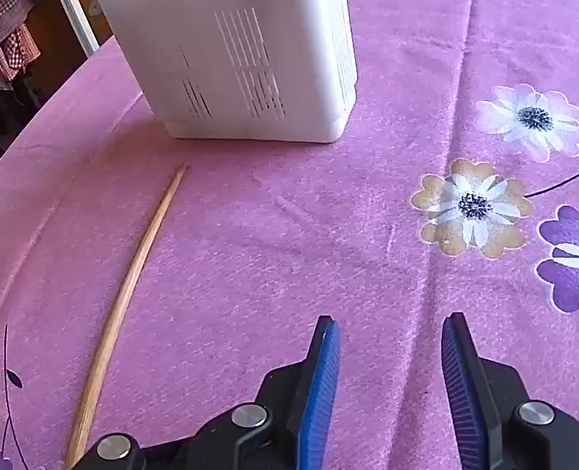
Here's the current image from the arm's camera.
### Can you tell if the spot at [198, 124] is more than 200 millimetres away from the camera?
Yes

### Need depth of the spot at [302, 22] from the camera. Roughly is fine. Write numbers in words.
One hundred ninety-eight millimetres

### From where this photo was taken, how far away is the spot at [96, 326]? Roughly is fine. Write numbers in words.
Two hundred thirty-one millimetres

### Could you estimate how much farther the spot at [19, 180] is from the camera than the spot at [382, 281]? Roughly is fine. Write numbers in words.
One hundred forty-six millimetres

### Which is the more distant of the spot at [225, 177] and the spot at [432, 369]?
The spot at [225, 177]

